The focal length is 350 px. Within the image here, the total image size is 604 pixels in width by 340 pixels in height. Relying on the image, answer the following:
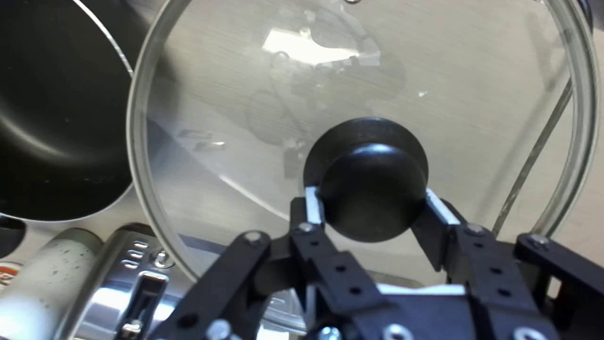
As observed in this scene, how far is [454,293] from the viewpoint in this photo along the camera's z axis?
9.8 centimetres

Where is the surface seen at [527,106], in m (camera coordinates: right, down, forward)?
(0.258, -0.075, 0.398)

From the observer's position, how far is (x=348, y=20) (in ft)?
1.172

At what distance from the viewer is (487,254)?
105mm

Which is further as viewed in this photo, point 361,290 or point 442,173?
point 442,173

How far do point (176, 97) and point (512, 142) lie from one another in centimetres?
40.3

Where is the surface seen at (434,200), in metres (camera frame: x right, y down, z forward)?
(0.057, 0.013, 0.152)

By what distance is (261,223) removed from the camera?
487 millimetres

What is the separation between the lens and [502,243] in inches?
4.97

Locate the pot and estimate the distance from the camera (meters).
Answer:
[52, 118], 0.407 meters

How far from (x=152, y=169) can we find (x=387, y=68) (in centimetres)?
31.3

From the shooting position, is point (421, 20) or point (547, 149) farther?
point (547, 149)

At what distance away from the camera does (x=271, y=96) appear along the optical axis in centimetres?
39.7

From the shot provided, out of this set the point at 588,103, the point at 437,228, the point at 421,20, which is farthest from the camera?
the point at 421,20

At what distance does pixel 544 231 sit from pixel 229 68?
1.057ft

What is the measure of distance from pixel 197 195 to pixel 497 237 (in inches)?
16.71

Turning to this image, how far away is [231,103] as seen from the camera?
0.400 meters

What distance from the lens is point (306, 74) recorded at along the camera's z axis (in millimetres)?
384
